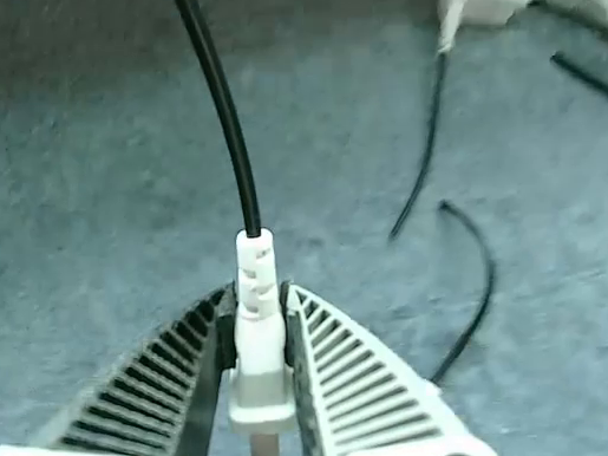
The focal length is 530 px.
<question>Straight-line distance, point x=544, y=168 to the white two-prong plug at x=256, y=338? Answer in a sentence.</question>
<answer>Measured in 3D, the distance from point x=544, y=168 to the white two-prong plug at x=256, y=338 is 288 mm.</answer>
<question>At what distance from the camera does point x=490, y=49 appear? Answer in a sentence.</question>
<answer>From the lens, point x=490, y=49 is about 369 mm away.</answer>
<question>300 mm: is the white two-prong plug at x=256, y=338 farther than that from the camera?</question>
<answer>No</answer>
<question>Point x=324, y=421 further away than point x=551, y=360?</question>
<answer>No</answer>
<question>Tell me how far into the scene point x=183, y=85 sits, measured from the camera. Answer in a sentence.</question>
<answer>As far as I can tell, point x=183, y=85 is 358 mm from the camera.</answer>
